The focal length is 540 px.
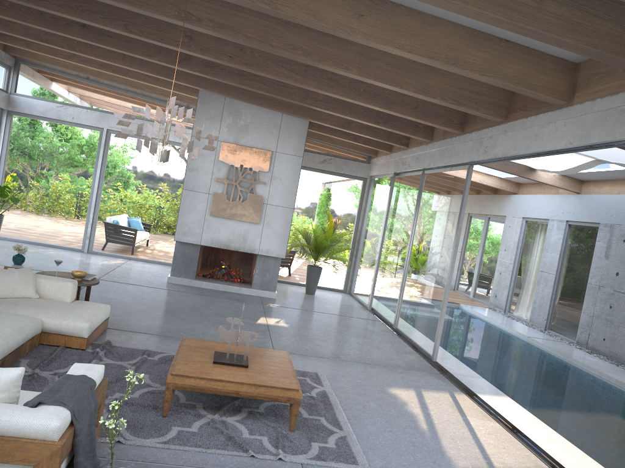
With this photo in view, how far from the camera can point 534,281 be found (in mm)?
12769

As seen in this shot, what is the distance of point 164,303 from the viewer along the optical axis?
8070 mm

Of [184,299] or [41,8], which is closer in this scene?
[41,8]

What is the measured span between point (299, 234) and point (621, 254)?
6.43 meters

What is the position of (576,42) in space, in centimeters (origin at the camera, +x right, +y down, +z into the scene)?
(180, -131, 370)

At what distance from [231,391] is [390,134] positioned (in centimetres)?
648

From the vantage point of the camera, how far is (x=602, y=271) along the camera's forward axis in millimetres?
10446

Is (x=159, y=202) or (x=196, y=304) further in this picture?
(x=159, y=202)

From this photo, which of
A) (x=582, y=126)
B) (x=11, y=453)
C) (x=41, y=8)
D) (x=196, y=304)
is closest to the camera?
(x=11, y=453)

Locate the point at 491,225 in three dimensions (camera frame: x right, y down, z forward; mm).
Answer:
(5080, -234, 15401)

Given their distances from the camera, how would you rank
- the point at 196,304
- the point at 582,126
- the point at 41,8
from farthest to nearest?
the point at 196,304, the point at 41,8, the point at 582,126

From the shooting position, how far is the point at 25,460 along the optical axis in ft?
8.61

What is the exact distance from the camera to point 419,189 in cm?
914

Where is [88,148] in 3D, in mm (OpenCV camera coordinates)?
(-4745, -1806, 11482)

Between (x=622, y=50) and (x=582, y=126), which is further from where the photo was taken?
(x=582, y=126)

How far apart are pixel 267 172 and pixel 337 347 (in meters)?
3.92

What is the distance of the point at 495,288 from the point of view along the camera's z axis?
47.2ft

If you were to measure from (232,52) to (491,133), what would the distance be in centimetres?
334

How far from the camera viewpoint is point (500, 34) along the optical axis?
15.7 feet

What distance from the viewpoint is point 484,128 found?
21.9 feet

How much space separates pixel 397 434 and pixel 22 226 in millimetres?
9820

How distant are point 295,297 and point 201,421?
21.5 feet

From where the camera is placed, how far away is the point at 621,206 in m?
10.2
